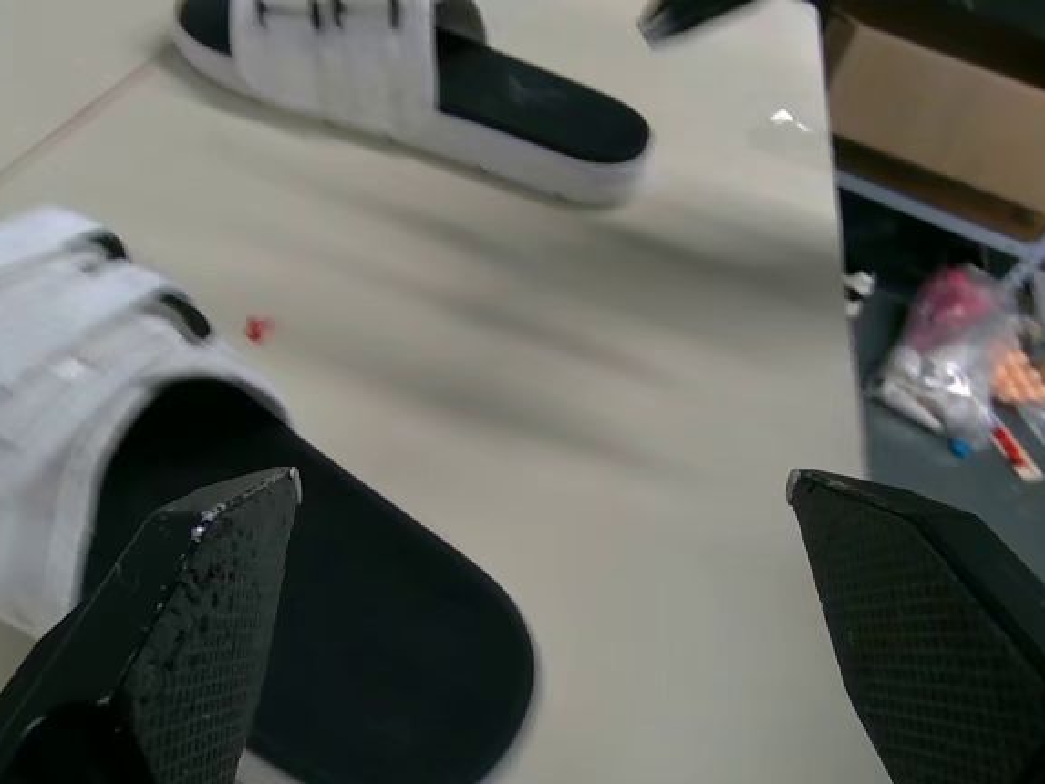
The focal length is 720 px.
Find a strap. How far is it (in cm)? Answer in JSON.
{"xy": [343, 62], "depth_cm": 34.7}
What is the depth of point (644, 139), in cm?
38.3
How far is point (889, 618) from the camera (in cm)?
7.8
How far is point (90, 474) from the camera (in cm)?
16.2
